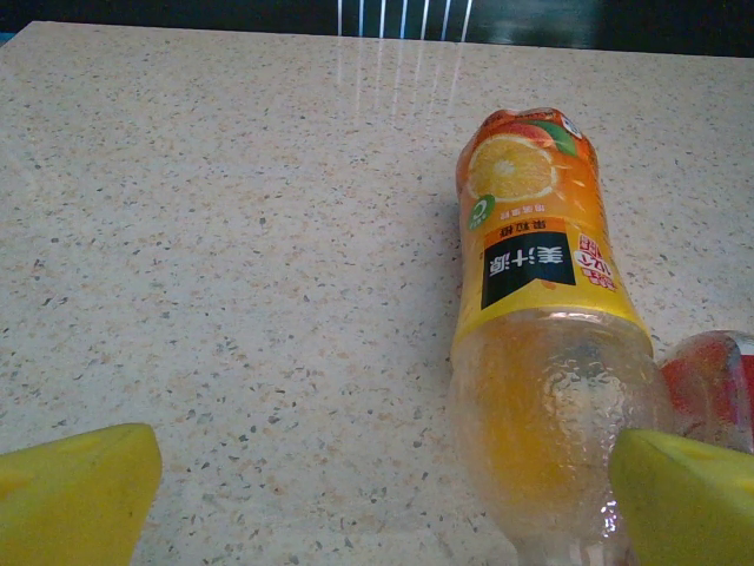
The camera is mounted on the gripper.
Q1. Is the target, the orange bottle at 556,372, left or right of where the fingers are?
A1. right

Q2. What's the approach-axis offset to the orange bottle at 556,372 from the fingertips?
A2. 3.5 cm

